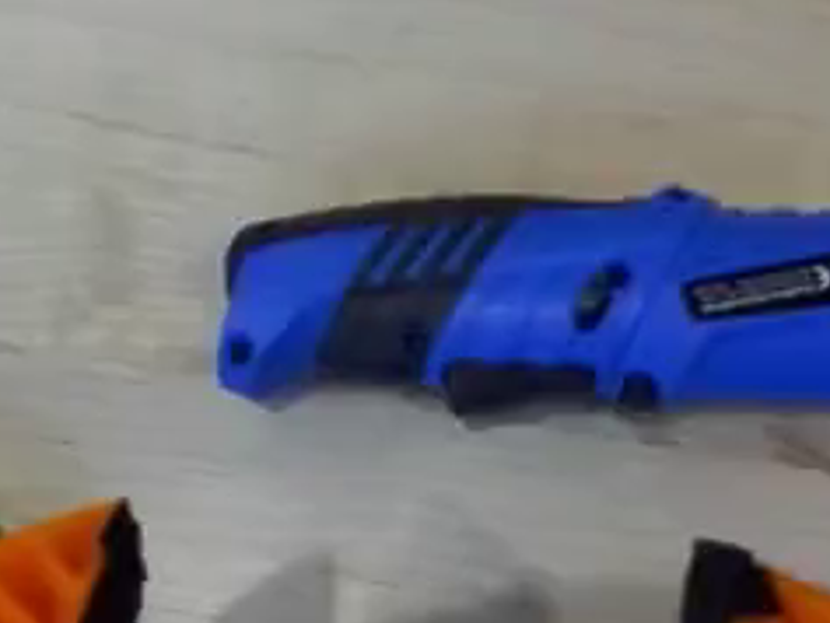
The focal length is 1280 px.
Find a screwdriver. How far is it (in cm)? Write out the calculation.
Location: (656, 302)
Endpoints: (703, 197), (706, 403)
Size in pixels = sqrt((706 - 703)^2 + (403 - 197)^2) = 206 px
Actual size ≈ 4.8 cm
Distance = focal length * actual size / size in pixels = 1280 * 4.8 / 206 = 29.8 cm
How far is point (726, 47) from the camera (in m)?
0.340
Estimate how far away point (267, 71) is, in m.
0.345
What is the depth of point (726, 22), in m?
0.341
